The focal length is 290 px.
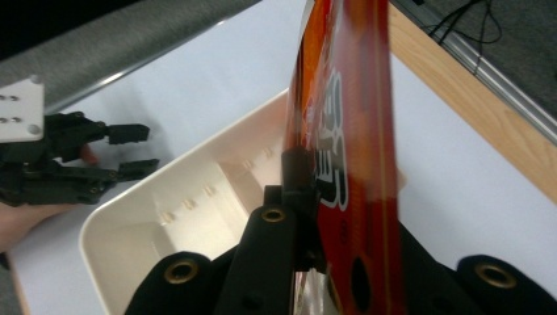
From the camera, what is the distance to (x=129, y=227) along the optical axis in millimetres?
263

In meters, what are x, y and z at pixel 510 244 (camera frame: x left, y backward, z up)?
(-0.236, -0.287, -0.089)

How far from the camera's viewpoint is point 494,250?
11.26 inches

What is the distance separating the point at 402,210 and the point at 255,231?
276mm

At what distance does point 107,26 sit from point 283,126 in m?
1.241

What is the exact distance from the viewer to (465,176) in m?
0.314

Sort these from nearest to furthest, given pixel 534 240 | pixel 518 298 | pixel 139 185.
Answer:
pixel 518 298 < pixel 139 185 < pixel 534 240

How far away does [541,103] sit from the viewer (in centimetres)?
104.6

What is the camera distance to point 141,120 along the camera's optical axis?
35.4 cm

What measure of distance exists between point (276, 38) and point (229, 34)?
66 millimetres

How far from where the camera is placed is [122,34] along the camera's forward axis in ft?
3.827

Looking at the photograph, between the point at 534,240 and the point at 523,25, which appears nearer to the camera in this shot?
the point at 534,240

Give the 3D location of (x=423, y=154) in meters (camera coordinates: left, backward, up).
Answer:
(-0.166, -0.324, 0.003)

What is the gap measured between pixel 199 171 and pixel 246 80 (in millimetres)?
154

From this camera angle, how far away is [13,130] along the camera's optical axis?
0.203m

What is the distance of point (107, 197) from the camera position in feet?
1.032

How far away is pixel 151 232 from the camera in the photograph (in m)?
0.291

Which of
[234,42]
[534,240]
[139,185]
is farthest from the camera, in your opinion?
[234,42]

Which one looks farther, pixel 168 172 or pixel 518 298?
pixel 168 172

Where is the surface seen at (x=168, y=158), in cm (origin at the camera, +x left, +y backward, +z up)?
(12.8, -33.6, -0.1)

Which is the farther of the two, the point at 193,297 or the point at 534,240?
the point at 534,240

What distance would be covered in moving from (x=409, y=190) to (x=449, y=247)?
0.221ft

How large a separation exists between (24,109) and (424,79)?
1.369 ft
